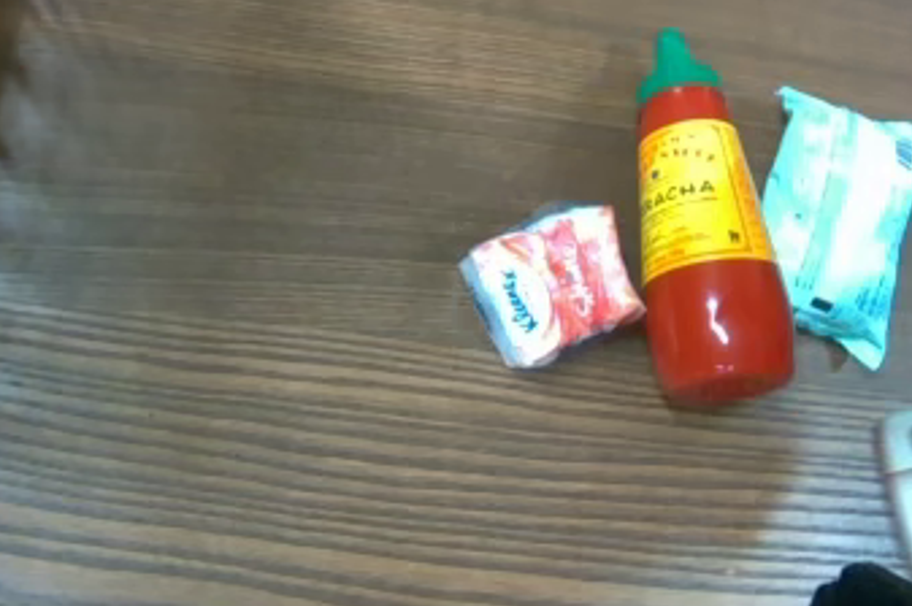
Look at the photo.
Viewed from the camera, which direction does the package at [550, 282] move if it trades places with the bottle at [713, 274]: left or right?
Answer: right
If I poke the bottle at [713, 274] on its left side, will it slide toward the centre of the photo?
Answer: no
